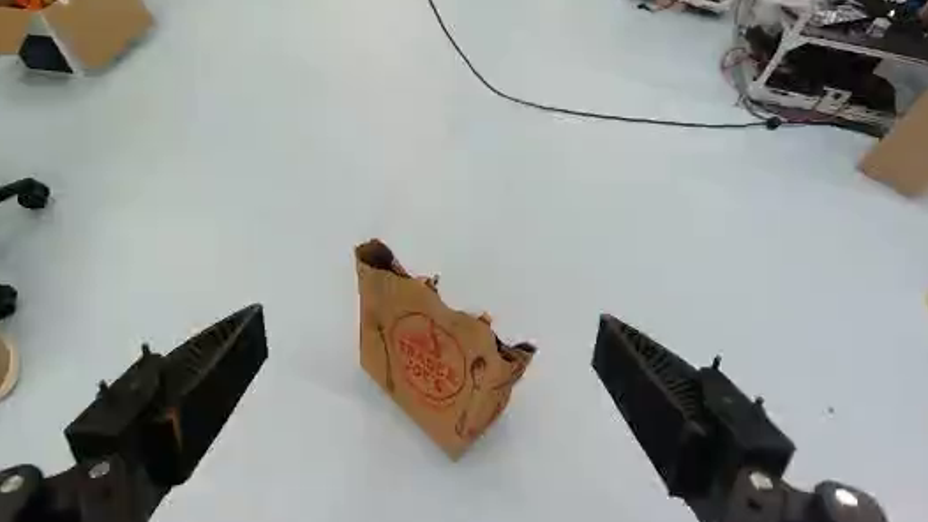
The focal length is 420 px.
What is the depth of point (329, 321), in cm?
106.1
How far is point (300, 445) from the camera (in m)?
0.88
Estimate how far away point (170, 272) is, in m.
1.14
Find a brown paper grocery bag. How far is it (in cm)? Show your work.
Position in the image: (434, 355)
Edge pixels: (360, 311), (501, 408)
Size in the image = √((501 - 360)² + (408 - 311)²) = 171 px
True size ≈ 32.1 cm
Depth = focal length · true size / size in the image = 420 · 32.1 / 171 = 78.8 cm
